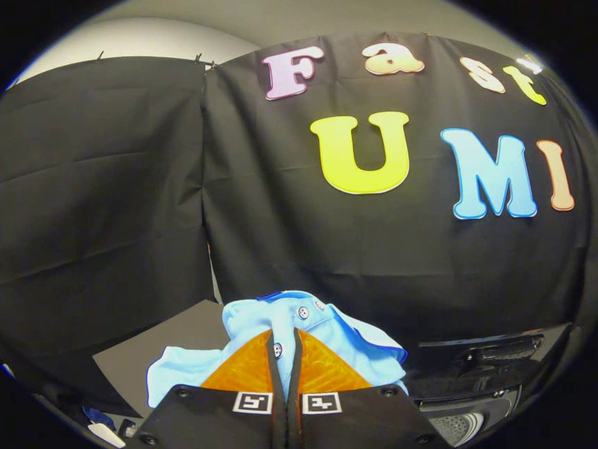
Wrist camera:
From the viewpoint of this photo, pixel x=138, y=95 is 23.0 in away.
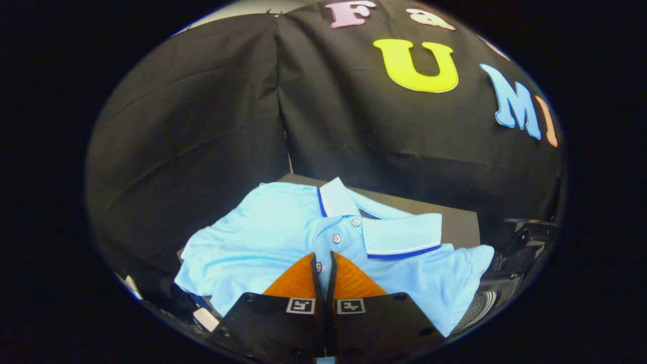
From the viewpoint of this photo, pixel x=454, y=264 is 4.6 in away.
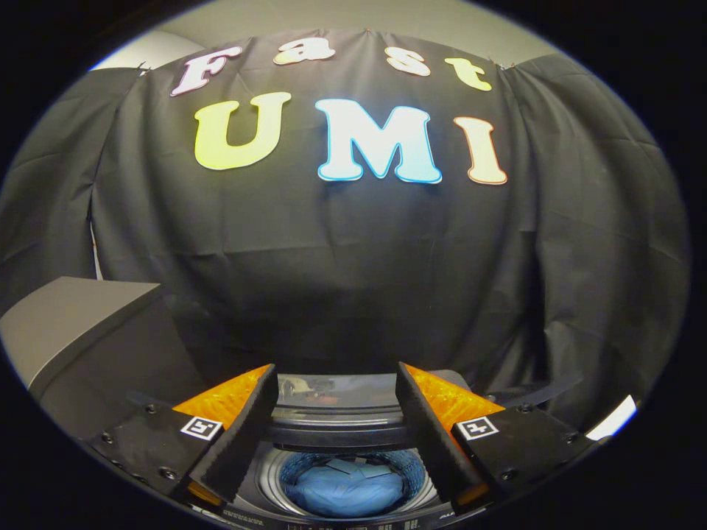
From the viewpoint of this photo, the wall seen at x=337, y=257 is 25.5 in away.
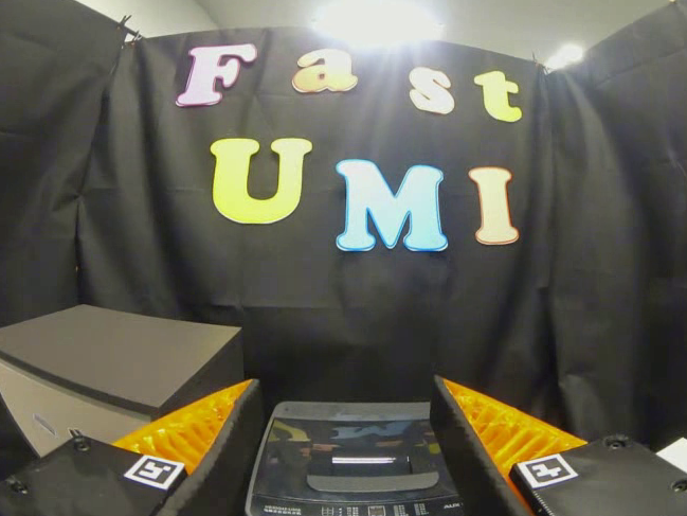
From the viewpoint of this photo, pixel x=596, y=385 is 32.7 in away.
